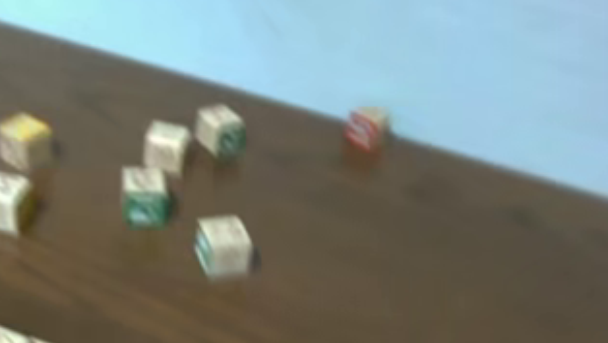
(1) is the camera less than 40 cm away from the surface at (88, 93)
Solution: No.
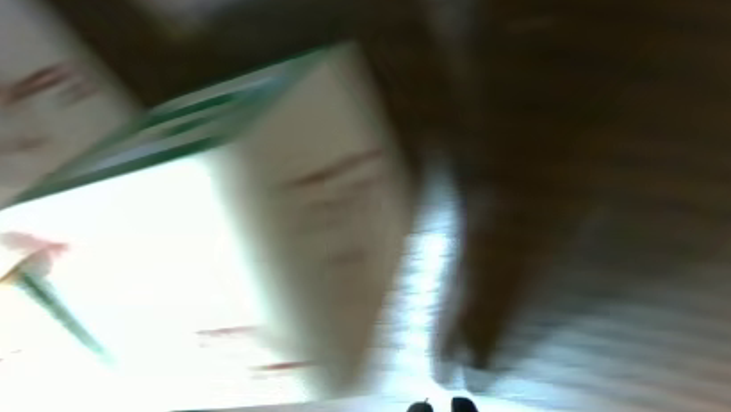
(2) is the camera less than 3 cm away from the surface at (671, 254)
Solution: No.
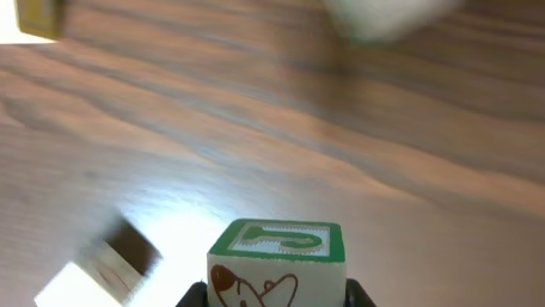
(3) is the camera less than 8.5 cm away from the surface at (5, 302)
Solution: No.
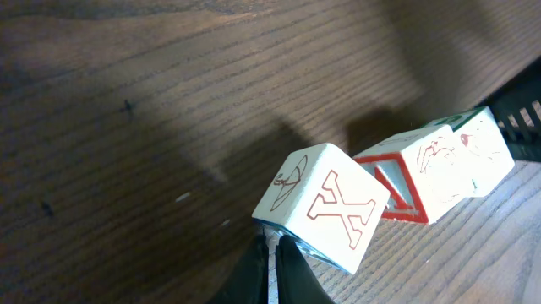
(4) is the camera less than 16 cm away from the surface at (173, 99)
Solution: Yes.
